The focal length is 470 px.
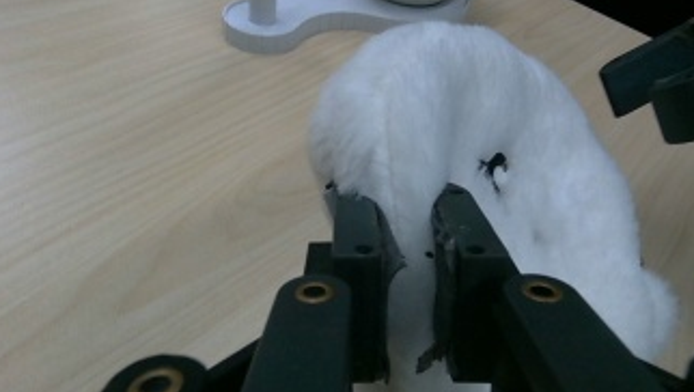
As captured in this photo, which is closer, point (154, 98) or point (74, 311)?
point (74, 311)

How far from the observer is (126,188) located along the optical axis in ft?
0.792

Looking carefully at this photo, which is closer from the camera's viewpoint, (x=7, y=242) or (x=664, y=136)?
(x=664, y=136)

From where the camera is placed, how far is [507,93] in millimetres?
152

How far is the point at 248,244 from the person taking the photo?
0.755ft

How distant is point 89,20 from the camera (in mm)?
336

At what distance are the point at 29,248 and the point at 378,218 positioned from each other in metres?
0.190

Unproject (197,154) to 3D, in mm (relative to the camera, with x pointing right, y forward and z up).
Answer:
(-84, 264, 24)

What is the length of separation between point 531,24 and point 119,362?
1.393 feet

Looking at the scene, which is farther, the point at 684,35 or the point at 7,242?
the point at 7,242

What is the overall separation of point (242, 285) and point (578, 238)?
0.463 ft

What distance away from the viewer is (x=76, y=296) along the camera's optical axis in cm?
20.0

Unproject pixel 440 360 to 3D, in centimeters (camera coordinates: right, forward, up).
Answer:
(1.9, 9.5, -3.4)

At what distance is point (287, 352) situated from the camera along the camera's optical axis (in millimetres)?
60

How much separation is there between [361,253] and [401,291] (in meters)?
0.020

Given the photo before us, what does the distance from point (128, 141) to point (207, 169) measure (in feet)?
0.160

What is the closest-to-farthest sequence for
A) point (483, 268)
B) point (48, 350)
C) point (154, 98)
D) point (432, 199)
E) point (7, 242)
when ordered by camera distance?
point (483, 268) < point (432, 199) < point (48, 350) < point (7, 242) < point (154, 98)

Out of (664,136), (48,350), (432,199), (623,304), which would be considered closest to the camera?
(432,199)

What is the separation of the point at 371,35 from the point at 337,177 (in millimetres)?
286

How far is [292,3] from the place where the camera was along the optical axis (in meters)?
0.364

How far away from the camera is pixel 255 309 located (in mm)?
208

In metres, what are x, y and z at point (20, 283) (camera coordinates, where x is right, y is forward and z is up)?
(-0.137, 0.200, -0.037)

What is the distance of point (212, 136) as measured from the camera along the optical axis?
27.5 centimetres
